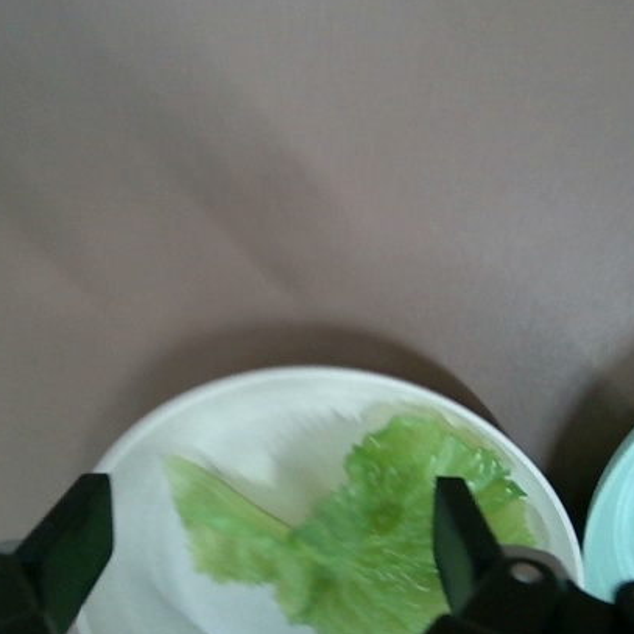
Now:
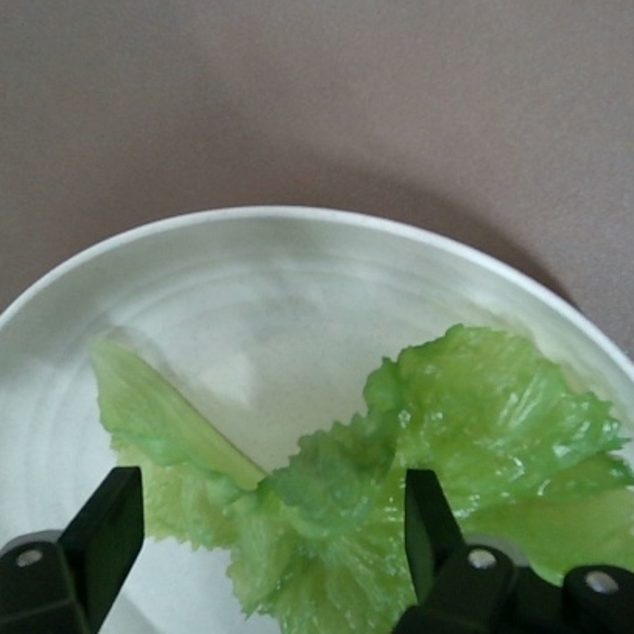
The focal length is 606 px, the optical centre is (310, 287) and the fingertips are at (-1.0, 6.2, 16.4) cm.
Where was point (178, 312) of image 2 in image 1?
[217, 431]
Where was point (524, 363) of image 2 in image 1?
[436, 437]
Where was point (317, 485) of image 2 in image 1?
[325, 530]
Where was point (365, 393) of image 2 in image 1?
[345, 468]
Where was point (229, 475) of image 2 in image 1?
[268, 533]
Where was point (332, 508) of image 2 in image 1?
[337, 543]
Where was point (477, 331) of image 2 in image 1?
[407, 419]
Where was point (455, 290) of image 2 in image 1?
[389, 396]
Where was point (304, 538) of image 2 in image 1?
[322, 565]
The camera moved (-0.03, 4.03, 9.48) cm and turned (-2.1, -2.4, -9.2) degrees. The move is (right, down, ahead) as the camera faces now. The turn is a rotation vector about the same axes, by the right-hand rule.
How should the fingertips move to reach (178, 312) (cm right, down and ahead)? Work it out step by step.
Same point in image 1: (217, 431)
Lens distortion: small
Corrected for the turn = (217, 431) rotated by (2.1, 2.4, 9.2) degrees = (224, 393)
Disparity in y = 393 - 312 = 81 px
Pixels from centre = 393 - 287 = 106 px
Depth = (focal length * move down - pixels from centre * move ahead) / disparity = (606 * 4.03 - 106 * 9.48) / 81 = (2442.18 - 1004.88) / 81 = 1437.3 / 81 = 17.7 cm
Right of the camera = (x - centre x) * depth / focal length = (178 - 310) * 17.7 / 606 = -3.9 cm
Down from the camera = (y - centre y) * depth / focal length = (312 - 287) * 17.7 / 606 = 0.7 cm
From the fingertips = (right, down, depth) - fingertips = (-3.9, 0.7, 17.7) - (-1.0, 6.2, 16.4) = (-2.9, -5.5, 1.3) cm
Would the fingertips close on that exact spot? no
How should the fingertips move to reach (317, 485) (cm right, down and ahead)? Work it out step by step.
Same point in image 1: (325, 530)
Lens distortion: small
Corrected for the turn = (325, 530) rotated by (2.1, 2.4, 9.2) degrees = (313, 506)
Disparity in y = 506 - 485 = 21 px
Pixels from centre = 506 - 287 = 219 px
Depth = (focal length * move down - pixels from centre * move ahead) / disparity = (606 * 4.03 - 219 * 9.48) / 21 = (2442.18 - 2076.12) / 21 = 366.06 / 21 = 17.4 cm
Right of the camera = (x - centre x) * depth / focal length = (317 - 310) * 17.4 / 606 = 0.2 cm
Down from the camera = (y - centre y) * depth / focal length = (485 - 287) * 17.4 / 606 = 5.7 cm
From the fingertips = (right, down, depth) - fingertips = (0.2, 5.7, 17.4) - (-1.0, 6.2, 16.4) = (1.2, -0.5, 1.0) cm
Would the fingertips close on that exact spot? maybe
